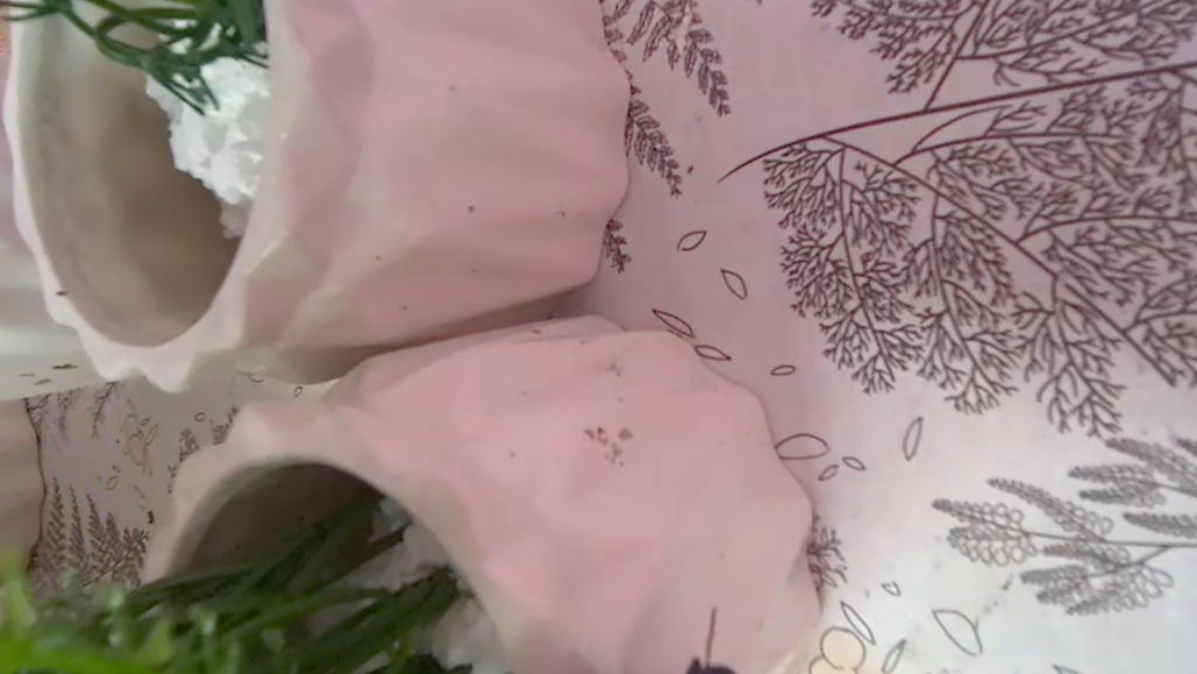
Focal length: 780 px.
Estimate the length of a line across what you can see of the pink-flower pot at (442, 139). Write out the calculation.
Actual span ≈ 11.1 cm
Edge pixels: (15, 175), (595, 3)
Span in the image = √((595 - 15)² + (175 - 3)²) = 605 px
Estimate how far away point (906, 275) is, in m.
0.14
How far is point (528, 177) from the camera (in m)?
0.14
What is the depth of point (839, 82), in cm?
14.4
